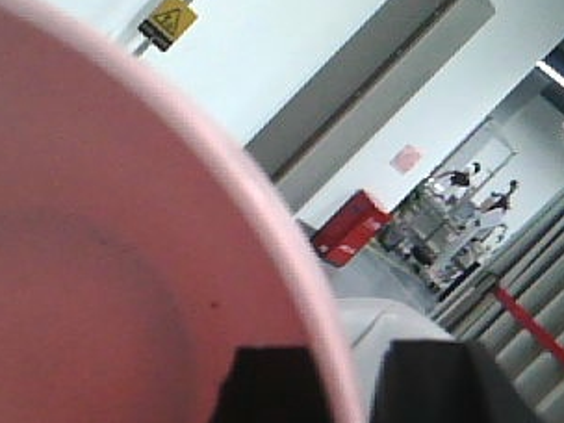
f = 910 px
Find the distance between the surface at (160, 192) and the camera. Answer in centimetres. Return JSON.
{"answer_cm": 13.7}
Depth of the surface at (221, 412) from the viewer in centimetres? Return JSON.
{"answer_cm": 9.9}
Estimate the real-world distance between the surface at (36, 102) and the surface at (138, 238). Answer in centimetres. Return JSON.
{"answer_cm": 2.7}
